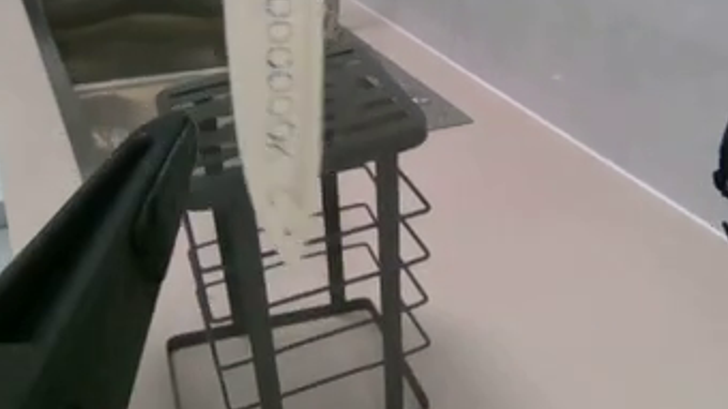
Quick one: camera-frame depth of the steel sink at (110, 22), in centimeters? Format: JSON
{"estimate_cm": 112.7}

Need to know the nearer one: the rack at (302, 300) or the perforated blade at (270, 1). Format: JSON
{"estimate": "perforated blade"}

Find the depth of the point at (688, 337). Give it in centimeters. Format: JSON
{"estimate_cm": 48.5}

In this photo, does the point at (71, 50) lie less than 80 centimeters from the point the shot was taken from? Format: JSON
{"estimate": false}

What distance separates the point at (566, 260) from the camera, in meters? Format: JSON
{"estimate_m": 0.551}

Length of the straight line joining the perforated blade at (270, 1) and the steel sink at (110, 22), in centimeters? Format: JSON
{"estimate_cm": 105.1}

